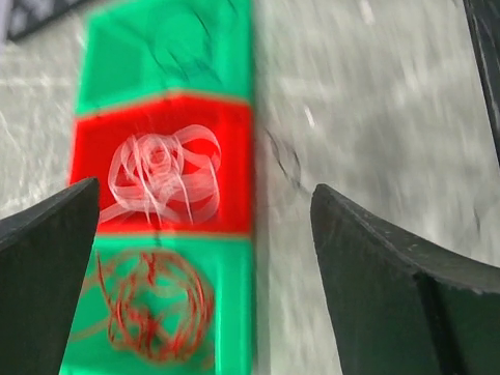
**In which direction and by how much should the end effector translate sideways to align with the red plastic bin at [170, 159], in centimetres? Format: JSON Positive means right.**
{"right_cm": -4.9}

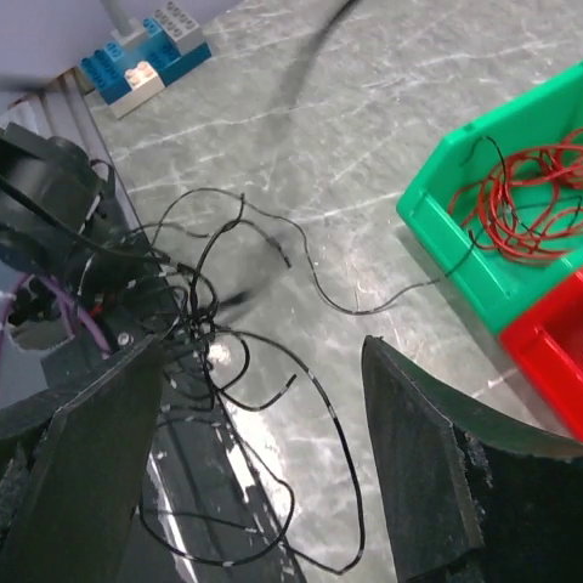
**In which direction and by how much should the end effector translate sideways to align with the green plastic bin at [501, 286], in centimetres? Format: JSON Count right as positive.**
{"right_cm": 14.5}

